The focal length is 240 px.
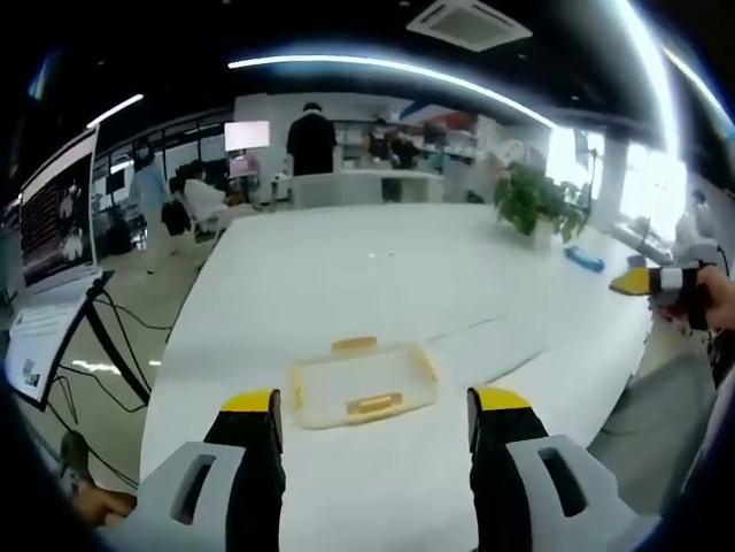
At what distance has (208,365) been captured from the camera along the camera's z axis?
0.28m

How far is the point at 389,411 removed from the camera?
0.24 meters

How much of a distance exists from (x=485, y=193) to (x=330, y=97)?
13.518 feet

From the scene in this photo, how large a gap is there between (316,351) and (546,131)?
6062 millimetres

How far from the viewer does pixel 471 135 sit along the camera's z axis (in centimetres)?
435.6

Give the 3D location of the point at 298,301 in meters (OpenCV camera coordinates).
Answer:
(-0.140, 0.046, 0.431)

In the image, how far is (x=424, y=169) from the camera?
13.558ft

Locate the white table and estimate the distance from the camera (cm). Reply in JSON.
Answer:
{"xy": [379, 265], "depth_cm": 57.5}

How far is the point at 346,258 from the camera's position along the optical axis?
606 millimetres

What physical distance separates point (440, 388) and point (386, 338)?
0.11 m

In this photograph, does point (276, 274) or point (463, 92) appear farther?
point (463, 92)

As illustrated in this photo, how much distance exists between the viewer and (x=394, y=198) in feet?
13.10

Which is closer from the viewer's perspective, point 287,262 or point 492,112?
point 287,262

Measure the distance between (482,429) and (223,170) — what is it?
5054 mm

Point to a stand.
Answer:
[52, 230]

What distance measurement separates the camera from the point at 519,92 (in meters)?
3.02

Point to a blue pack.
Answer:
[583,258]

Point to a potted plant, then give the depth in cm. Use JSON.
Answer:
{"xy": [534, 201], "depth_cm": 65.1}

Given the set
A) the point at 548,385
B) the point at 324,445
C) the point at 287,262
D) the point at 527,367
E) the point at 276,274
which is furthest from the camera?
the point at 287,262

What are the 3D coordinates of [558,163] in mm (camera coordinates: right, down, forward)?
(3900, -2383, 3624)

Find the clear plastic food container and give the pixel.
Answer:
(362,385)

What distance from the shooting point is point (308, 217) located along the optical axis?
95.0 cm
